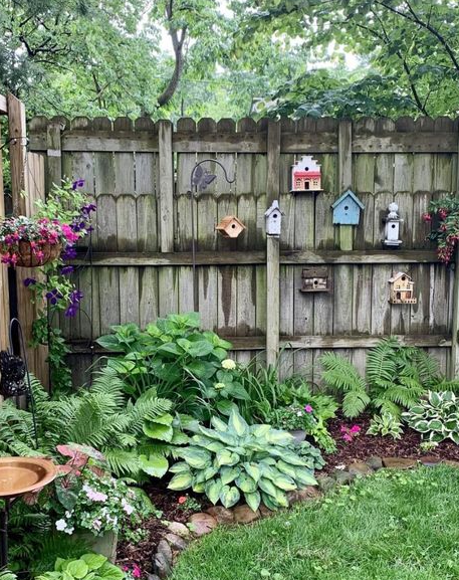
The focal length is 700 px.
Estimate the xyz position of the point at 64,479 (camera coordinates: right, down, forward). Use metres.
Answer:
(-0.69, 0.80, 2.87)

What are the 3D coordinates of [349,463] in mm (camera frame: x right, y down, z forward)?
(755, 1098, 4348)

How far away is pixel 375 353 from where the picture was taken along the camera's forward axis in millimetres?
5123

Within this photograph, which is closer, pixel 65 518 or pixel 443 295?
pixel 65 518

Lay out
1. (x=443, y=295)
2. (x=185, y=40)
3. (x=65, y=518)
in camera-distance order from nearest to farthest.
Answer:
1. (x=65, y=518)
2. (x=443, y=295)
3. (x=185, y=40)

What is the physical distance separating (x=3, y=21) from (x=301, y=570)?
4343mm

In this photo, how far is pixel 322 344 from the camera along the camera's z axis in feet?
16.8

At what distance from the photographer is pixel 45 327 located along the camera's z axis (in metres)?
4.44

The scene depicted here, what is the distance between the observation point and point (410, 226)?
514 centimetres

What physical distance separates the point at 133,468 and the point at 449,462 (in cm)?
210

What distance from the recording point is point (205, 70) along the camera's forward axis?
12.5 metres

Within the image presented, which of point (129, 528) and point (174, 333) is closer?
point (129, 528)

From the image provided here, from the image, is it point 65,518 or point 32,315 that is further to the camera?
point 32,315

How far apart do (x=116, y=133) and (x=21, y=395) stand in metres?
1.95

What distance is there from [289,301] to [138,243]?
1161mm

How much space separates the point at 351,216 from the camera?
501cm

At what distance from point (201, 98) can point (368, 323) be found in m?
13.7

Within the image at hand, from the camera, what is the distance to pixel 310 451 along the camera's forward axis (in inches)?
167

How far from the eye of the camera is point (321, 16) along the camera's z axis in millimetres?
6257

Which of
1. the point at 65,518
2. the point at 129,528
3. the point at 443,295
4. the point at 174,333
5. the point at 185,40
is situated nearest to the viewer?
the point at 65,518

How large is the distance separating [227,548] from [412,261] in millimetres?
2724

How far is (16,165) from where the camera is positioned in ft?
13.1

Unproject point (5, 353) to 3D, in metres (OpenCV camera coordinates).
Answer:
(-1.13, 0.32, 3.48)
